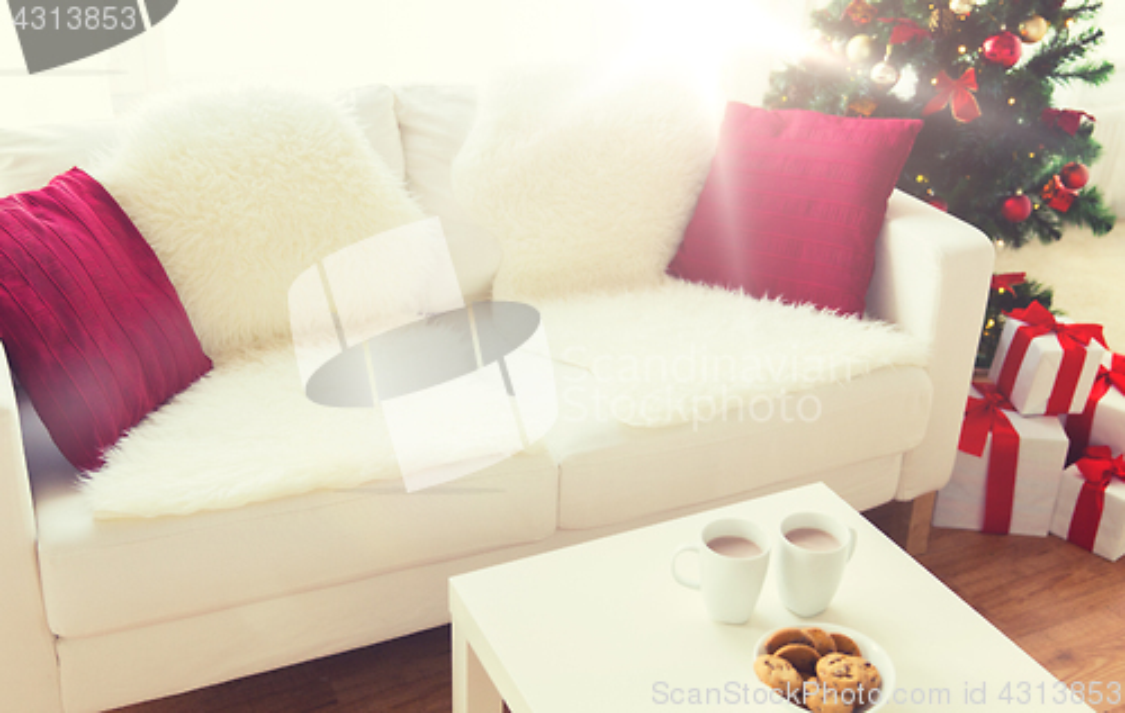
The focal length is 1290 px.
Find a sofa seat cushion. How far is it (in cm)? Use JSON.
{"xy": [264, 538], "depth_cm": 169.8}
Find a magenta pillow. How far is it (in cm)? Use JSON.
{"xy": [795, 205], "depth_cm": 223.6}
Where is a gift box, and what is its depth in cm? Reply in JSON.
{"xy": [1002, 468], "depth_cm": 229.0}
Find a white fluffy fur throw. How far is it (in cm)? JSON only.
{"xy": [714, 347], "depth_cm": 209.2}
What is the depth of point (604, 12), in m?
3.06
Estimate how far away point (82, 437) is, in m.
1.71
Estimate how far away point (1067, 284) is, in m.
2.94
